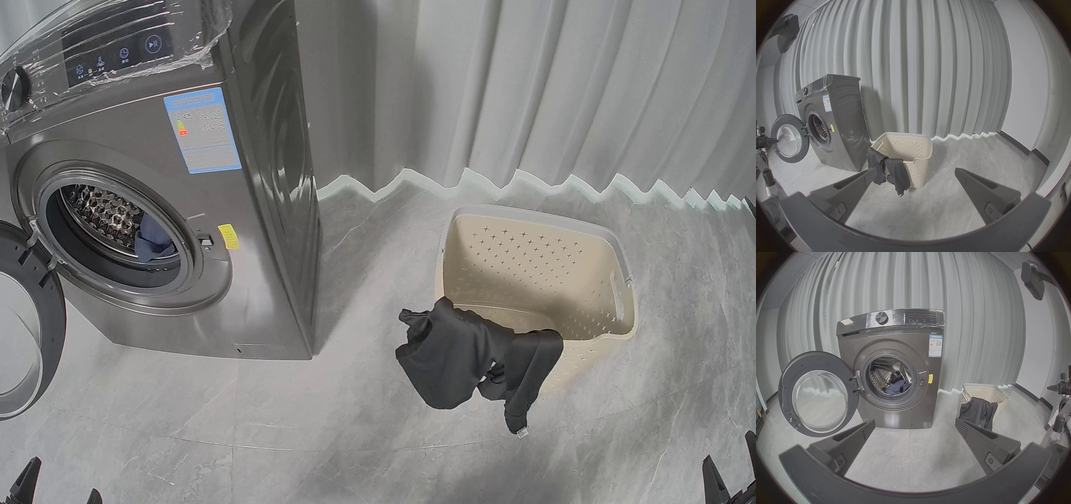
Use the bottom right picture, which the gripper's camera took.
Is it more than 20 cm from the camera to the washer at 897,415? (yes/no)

Yes.

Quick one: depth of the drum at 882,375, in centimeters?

Roughly 80.4 cm.

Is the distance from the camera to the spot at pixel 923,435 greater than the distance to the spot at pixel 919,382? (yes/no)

Yes.

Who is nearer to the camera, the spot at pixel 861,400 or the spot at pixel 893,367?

The spot at pixel 861,400.

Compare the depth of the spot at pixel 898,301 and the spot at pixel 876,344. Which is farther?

The spot at pixel 898,301.

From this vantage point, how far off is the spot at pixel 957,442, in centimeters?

Roughly 51.7 cm.

